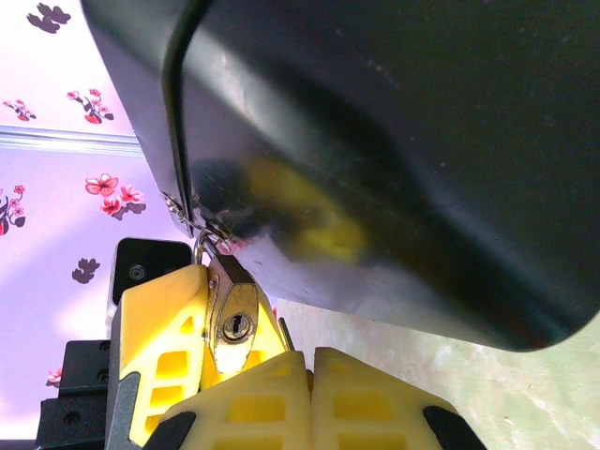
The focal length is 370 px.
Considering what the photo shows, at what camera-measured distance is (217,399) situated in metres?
0.07

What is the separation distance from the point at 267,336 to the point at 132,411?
0.157ft

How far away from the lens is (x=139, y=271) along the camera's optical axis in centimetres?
19.8

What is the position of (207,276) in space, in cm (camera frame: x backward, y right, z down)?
(-12.2, -3.2, 1.7)

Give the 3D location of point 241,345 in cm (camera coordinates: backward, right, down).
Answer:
(-11.0, -1.8, 3.6)

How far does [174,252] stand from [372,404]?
167mm

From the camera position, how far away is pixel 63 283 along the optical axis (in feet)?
2.47

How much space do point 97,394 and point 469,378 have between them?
200 mm

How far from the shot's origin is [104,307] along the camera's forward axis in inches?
29.83

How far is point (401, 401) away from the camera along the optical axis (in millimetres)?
65

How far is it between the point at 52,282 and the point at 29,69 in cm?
41.2

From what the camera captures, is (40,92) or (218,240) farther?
(40,92)

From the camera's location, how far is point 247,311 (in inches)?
4.27

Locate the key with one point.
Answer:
(284,333)

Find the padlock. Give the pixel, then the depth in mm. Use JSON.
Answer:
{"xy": [234, 323], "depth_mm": 108}

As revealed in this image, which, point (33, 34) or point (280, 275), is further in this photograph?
point (33, 34)

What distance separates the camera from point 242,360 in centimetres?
11.2

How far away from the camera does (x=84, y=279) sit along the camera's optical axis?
76.5cm

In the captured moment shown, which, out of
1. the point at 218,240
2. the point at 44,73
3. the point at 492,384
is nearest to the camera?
the point at 218,240
